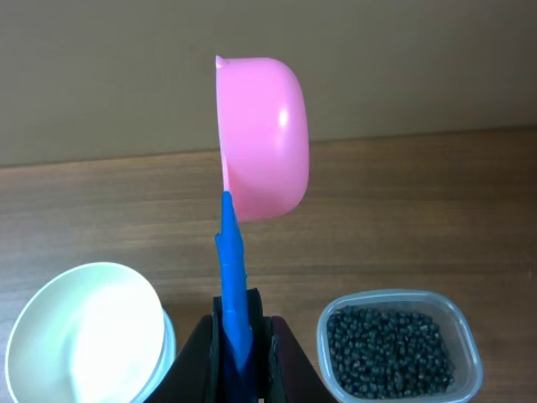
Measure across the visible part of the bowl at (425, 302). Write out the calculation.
True size: about 16.3 cm
Edge pixels: (317, 346), (476, 346)
Apparent size = 476 - 317 = 159 px
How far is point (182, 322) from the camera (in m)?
0.482
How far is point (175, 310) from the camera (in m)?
0.492
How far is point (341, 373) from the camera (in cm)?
37.7
